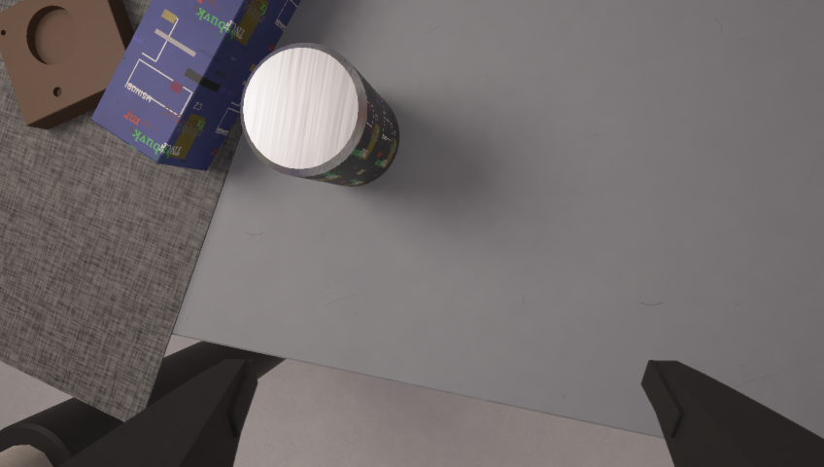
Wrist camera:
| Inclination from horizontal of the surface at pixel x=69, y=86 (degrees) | 0° |
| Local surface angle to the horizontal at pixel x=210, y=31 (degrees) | 0° |
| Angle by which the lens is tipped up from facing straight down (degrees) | 9° |
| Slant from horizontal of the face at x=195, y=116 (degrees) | 90° |
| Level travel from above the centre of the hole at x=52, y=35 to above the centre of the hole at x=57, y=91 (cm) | 4 centimeters |
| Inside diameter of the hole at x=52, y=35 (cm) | 5 centimeters |
